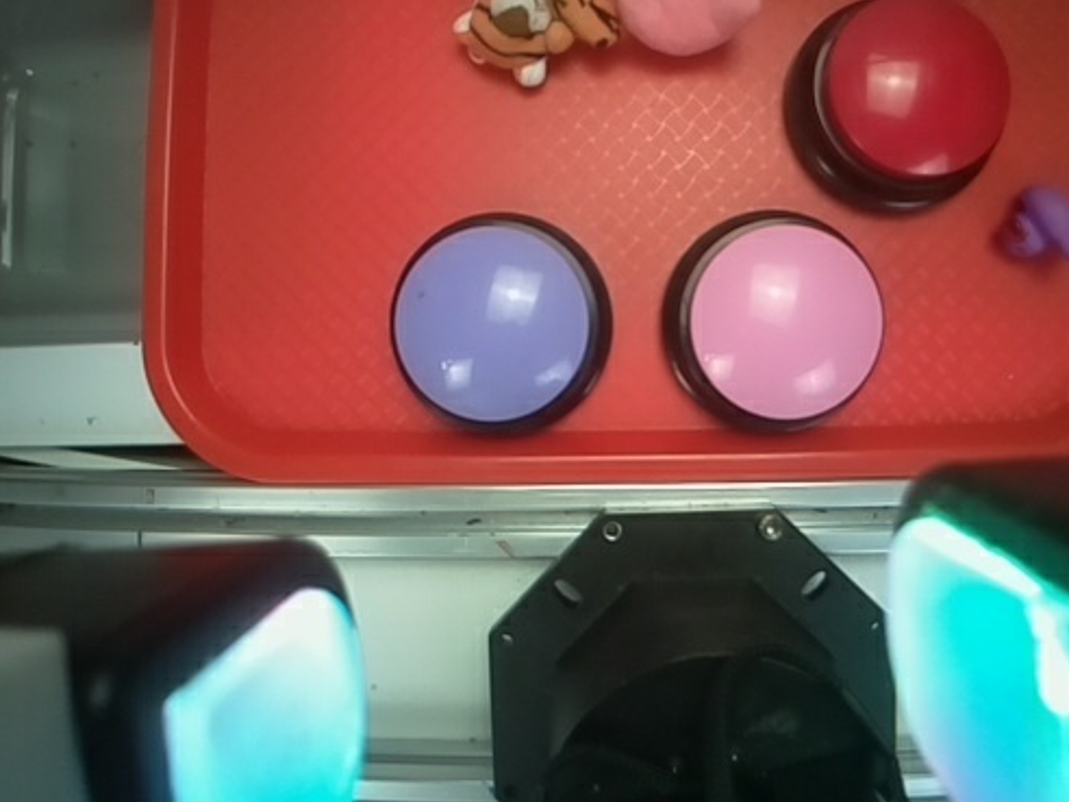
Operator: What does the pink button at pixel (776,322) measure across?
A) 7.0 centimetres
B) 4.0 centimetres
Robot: A
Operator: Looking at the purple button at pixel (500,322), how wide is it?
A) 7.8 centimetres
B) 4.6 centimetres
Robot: A
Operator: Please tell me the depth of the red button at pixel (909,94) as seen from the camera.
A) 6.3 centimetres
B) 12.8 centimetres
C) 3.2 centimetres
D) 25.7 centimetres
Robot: D
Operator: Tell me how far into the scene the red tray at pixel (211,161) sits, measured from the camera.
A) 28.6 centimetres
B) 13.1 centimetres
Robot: A
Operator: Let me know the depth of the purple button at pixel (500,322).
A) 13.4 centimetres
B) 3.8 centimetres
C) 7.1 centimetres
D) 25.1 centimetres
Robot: D
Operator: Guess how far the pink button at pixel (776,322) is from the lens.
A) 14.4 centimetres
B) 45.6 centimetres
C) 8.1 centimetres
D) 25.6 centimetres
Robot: D
